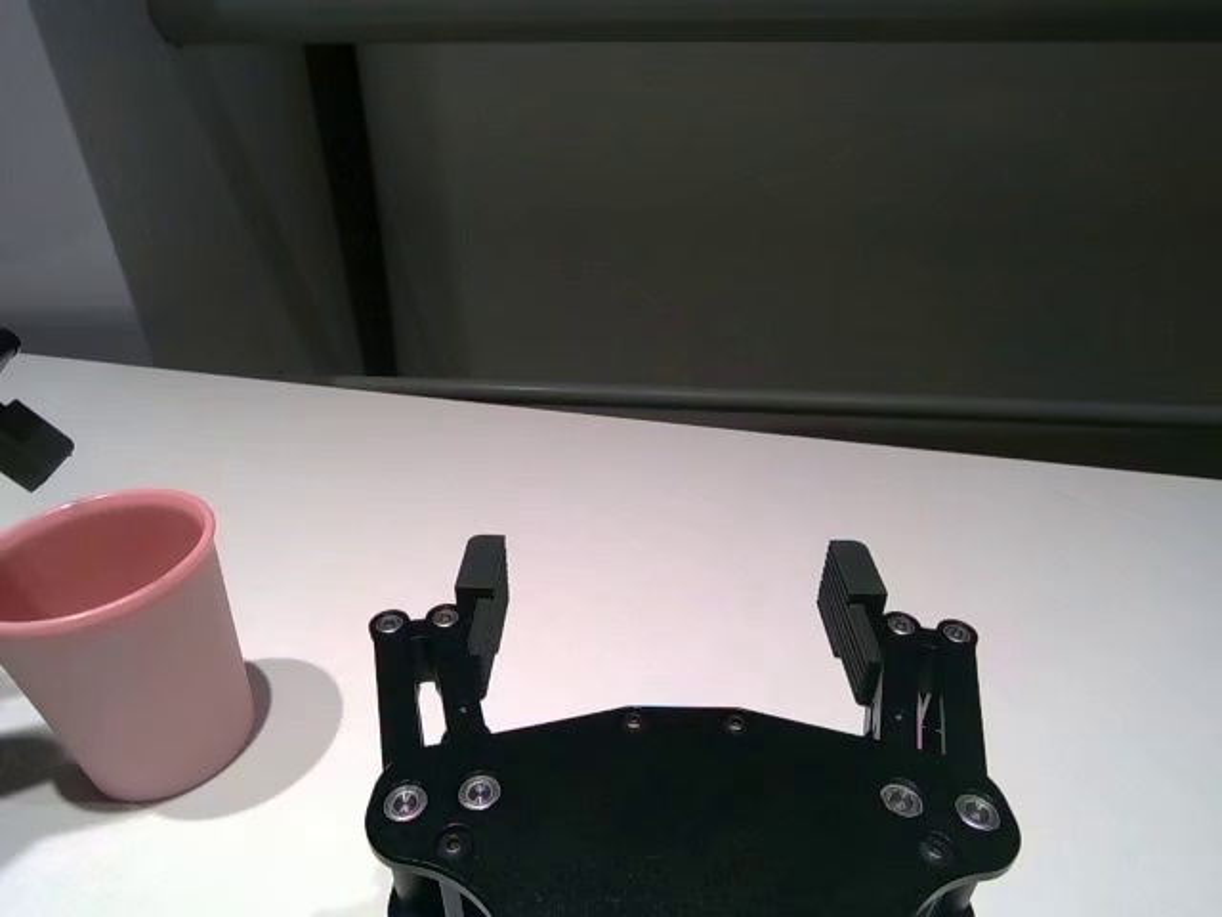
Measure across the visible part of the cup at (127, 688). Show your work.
Physical size ≈ 10.1 cm
Edge pixels: (87, 500), (152, 801)
Size in the image = √((152 - 87)² + (801 - 500)²) = 308 px
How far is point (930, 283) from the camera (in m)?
0.88
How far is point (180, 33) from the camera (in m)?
0.61
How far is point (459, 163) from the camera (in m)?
0.86
